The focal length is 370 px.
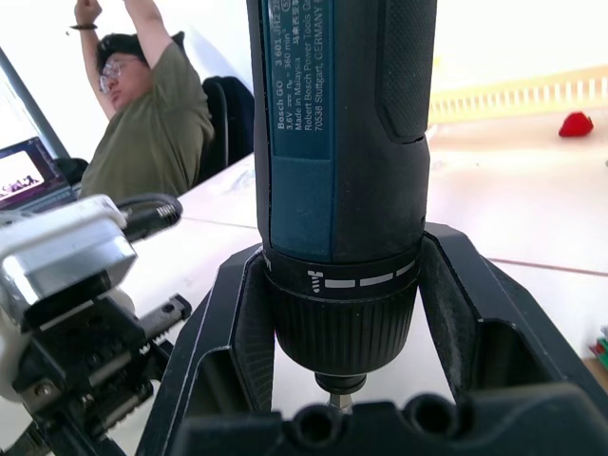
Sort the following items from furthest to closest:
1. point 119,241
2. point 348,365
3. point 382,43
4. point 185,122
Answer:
point 185,122 → point 119,241 → point 348,365 → point 382,43

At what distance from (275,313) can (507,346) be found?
0.162 feet

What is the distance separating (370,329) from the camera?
3.16 inches

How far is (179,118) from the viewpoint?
1.027 m

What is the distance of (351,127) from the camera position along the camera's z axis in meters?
0.065

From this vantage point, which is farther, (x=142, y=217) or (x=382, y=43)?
(x=142, y=217)

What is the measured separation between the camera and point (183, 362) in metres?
0.061

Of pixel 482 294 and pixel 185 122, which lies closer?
pixel 482 294

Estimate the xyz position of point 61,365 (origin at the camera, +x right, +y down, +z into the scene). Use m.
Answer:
(-0.083, 0.047, 0.125)

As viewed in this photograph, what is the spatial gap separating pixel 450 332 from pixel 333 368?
0.029 metres

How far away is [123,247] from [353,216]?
0.271 feet

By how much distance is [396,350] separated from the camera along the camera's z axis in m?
0.091

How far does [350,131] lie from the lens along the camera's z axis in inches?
2.57

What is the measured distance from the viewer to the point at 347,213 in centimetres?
7.0

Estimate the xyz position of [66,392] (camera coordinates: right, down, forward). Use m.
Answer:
(-0.084, 0.059, 0.130)

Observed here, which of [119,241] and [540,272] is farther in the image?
[540,272]

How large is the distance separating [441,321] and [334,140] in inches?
1.69

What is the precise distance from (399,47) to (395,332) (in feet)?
0.197

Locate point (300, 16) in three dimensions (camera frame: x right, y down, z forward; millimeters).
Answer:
(-1, -35, 61)

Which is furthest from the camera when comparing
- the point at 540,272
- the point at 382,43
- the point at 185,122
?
the point at 185,122

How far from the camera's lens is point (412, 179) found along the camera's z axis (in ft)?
0.238

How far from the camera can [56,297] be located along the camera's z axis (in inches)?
4.51
